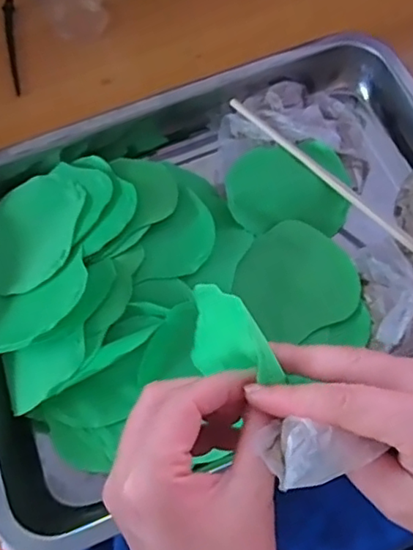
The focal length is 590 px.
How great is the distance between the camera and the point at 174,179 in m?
0.411

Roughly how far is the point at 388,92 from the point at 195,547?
35.0cm

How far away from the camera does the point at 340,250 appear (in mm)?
400

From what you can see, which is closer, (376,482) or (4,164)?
(376,482)

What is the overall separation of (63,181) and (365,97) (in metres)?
0.241

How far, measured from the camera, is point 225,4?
0.523 meters

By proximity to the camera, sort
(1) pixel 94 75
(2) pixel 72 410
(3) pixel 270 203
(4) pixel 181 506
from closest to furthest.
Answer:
(4) pixel 181 506 → (2) pixel 72 410 → (3) pixel 270 203 → (1) pixel 94 75

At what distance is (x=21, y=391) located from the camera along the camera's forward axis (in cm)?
35.3

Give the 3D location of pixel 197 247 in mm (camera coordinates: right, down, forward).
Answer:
(-6, -18, 384)

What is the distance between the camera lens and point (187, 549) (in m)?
0.235

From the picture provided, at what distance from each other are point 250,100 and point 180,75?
76 mm

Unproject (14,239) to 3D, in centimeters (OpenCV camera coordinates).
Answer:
(-13.3, -2.5, 41.7)

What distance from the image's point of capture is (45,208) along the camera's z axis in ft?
1.371

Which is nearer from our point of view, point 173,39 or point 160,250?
point 160,250

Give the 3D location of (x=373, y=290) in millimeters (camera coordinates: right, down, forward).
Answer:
(111, 10, 387)

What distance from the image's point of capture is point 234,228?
0.393 metres

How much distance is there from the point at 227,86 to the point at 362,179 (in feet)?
0.408

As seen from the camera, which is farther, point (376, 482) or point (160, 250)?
point (160, 250)

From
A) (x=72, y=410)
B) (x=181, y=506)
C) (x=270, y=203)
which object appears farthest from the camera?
(x=270, y=203)

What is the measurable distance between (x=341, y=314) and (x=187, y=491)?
18.4cm

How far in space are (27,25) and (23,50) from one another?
0.029 meters

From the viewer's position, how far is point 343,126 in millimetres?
434

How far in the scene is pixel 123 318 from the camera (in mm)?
360
